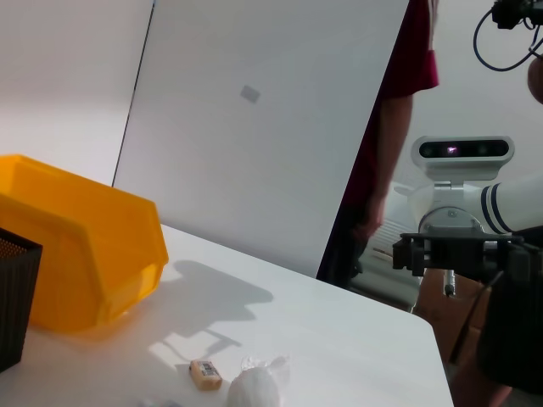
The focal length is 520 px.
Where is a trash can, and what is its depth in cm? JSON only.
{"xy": [15, 305], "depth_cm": 41.0}
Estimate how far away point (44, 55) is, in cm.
64.2
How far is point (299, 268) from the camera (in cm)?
90.7
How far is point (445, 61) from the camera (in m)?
2.191
